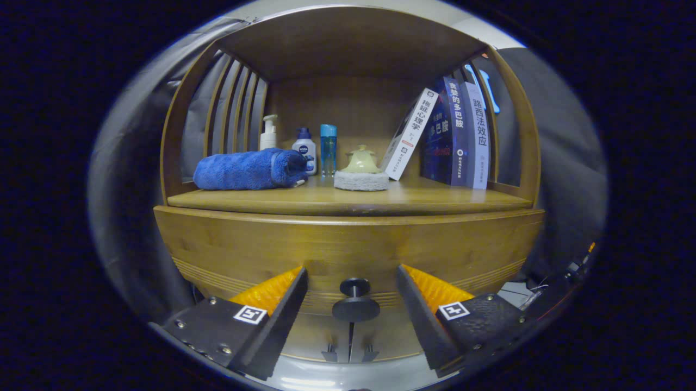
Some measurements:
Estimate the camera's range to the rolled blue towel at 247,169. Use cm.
The distance between the lens and the rolled blue towel at 247,169 is 19.8 cm.
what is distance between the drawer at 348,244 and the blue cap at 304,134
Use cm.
The actual distance between the drawer at 348,244 and the blue cap at 304,134 is close to 36.9 cm.
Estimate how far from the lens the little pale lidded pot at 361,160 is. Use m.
The little pale lidded pot at 361,160 has a depth from the camera of 0.222 m.
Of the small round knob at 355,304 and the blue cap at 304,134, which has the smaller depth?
Of the small round knob at 355,304 and the blue cap at 304,134, the camera is closer to the small round knob.
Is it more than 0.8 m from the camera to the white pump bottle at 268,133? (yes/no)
No.
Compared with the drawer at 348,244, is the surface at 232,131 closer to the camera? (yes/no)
No.
